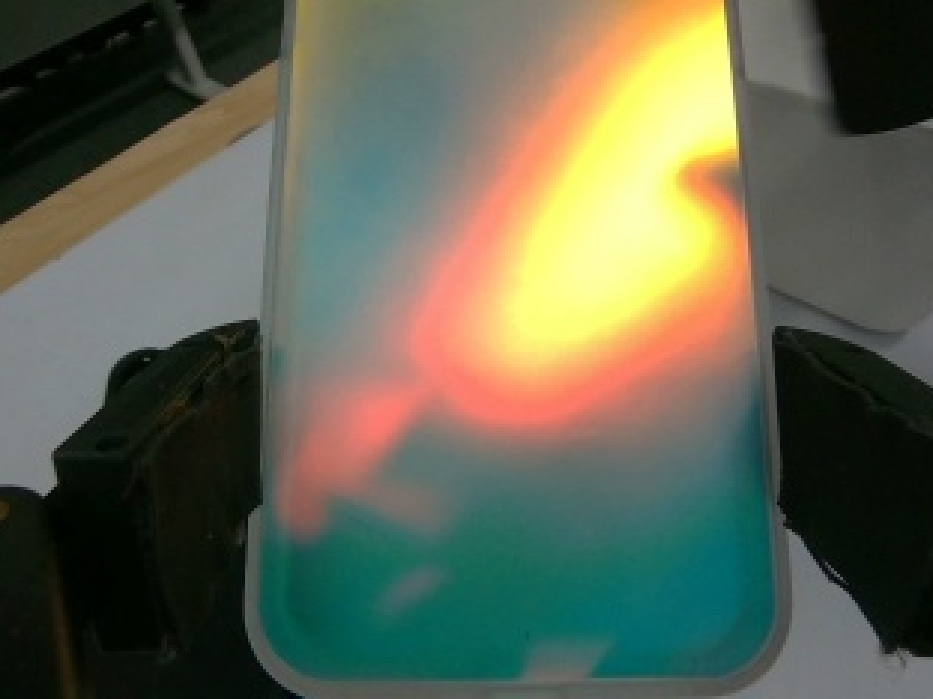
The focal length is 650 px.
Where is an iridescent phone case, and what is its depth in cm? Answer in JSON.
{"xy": [515, 530], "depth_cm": 8.3}
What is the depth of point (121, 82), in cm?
184.5
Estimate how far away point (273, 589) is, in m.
0.081
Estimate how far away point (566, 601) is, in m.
0.083
